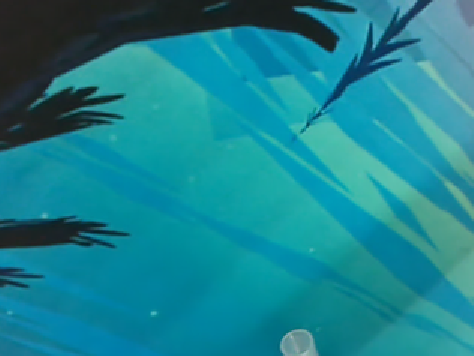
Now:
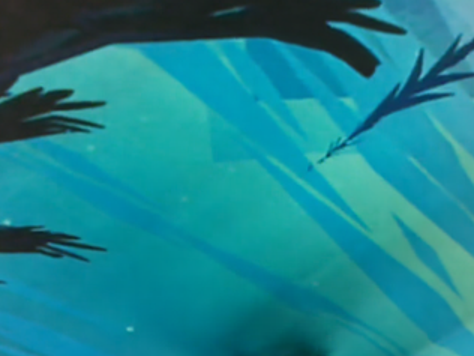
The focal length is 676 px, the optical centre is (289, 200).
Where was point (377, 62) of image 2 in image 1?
[337, 38]
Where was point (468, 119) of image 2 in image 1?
[416, 80]
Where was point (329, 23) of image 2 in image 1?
[295, 8]
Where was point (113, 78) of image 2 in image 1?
[128, 73]
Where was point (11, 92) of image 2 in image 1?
[47, 93]
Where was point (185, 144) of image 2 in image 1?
[190, 126]
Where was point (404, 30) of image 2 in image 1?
[354, 8]
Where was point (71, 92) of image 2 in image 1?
[96, 88]
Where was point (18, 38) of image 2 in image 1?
[52, 45]
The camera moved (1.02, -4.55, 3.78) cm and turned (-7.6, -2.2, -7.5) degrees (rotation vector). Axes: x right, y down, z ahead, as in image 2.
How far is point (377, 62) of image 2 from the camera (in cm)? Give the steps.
Match in image 1: (337, 38)
Lens distortion: small
Corrected for the turn = (337, 38) rotated by (7.6, 2.2, 7.5) degrees = (393, -51)
Disparity in y = -51 - 62 = -113 px
Pixels from centre = -51 - 200 = -251 px
Depth = (focal length · move down - pixels from centre · move ahead) / disparity = (676 · (-4.55) - (-251) · 3.78) / (-113) = (-3075.8 - (-948.78)) / (-113) = -2127.02 / (-113) = 18.8 cm
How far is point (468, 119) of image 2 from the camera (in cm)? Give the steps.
Match in image 1: (416, 80)
Lens distortion: small
Corrected for the turn = (416, 80) rotated by (7.6, 2.2, 7.5) degrees = (469, 4)
Disparity in y = 4 - 119 = -115 px
Pixels from centre = 4 - 200 = -196 px
Depth = (focal length · move down - pixels from centre · move ahead) / disparity = (676 · (-4.55) - (-196) · 3.78) / (-115) = (-3075.8 - (-740.88)) / (-115) = -2334.92 / (-115) = 20.3 cm
